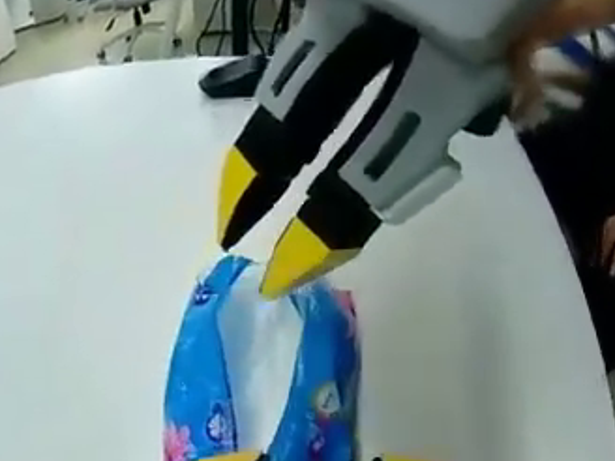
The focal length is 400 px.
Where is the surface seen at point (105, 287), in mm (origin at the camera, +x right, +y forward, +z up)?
(-150, 265, -39)

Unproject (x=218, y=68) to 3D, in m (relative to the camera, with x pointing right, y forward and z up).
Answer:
(-0.111, 0.455, 0.203)

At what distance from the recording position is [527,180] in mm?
370

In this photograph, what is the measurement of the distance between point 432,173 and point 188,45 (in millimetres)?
2641

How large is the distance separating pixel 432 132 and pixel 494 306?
0.199 m

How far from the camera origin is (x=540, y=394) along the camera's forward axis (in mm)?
219

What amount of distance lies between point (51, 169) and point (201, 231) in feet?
0.690

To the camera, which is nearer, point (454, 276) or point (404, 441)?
point (404, 441)

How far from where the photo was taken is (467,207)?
0.335 m

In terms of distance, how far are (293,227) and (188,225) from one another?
7.12 inches

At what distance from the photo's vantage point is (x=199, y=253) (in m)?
0.288

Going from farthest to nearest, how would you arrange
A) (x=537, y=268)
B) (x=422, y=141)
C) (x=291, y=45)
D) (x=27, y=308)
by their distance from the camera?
1. (x=537, y=268)
2. (x=27, y=308)
3. (x=291, y=45)
4. (x=422, y=141)

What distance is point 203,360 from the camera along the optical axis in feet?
0.595

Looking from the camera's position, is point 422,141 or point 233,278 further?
point 233,278

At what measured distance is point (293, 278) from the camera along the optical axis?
0.155 metres

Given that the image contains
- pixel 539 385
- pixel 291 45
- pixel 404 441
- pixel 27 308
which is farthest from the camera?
pixel 27 308

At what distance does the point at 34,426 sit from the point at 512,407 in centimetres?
31.8

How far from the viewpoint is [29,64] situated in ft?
7.591

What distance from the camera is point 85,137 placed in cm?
39.2

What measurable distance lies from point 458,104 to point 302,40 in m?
0.067

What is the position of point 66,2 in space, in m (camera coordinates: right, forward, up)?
(-2.300, 2.807, 2.254)

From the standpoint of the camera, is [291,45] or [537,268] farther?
[537,268]

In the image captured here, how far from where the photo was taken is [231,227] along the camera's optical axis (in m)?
0.177
